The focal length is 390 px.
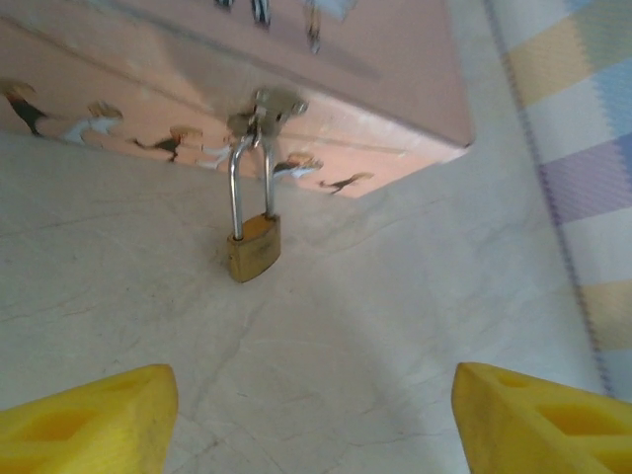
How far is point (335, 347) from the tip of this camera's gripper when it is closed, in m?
0.139

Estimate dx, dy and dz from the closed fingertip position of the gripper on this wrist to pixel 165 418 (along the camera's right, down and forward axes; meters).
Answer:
(-0.034, 0.006, -0.005)

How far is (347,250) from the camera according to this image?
0.828 ft

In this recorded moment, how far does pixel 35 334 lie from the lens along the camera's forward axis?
0.143 meters

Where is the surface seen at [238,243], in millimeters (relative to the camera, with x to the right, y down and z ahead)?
(-33, 2, 179)

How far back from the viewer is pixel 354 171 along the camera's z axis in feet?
0.717

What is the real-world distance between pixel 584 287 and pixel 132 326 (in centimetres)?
57.6

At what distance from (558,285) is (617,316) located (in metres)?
0.128

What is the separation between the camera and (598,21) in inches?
19.18

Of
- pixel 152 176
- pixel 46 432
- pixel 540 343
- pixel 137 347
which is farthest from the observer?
pixel 540 343

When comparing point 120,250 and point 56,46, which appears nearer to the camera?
point 56,46

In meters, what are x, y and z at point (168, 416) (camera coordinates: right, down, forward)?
(-0.033, 0.041, 0.089)

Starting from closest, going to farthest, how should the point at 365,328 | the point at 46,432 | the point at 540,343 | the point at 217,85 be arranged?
the point at 46,432
the point at 217,85
the point at 365,328
the point at 540,343

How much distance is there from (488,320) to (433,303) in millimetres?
80

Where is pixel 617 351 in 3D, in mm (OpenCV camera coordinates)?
(403, 148, 502)

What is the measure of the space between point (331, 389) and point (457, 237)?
0.190 metres

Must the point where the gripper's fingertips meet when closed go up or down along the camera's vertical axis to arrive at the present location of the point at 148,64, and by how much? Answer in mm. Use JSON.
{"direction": "up", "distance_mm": 90}

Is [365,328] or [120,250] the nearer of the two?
[120,250]

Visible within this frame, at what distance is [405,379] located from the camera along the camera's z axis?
25.7 centimetres

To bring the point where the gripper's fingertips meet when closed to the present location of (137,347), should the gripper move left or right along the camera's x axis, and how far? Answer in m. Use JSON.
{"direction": "left", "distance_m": 0.074}

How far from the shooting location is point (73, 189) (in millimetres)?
162

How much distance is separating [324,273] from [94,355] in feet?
0.422

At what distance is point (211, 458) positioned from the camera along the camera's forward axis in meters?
0.170

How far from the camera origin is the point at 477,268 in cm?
34.8

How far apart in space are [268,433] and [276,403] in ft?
0.047

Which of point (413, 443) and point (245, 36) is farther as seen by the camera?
point (413, 443)

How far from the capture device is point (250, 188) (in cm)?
21.7
